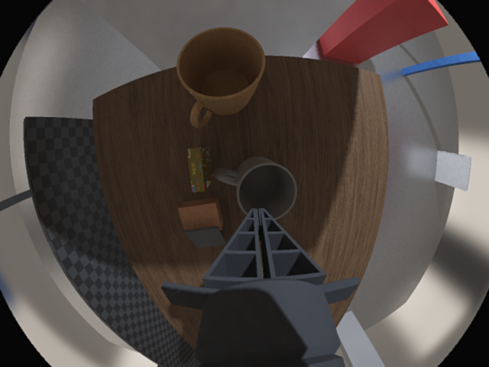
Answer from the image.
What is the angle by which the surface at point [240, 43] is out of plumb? 1°.
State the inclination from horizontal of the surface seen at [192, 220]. 0°.
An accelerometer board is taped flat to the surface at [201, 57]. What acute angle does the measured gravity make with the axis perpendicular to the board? 89°.
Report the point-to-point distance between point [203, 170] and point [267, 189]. 13.7 centimeters.
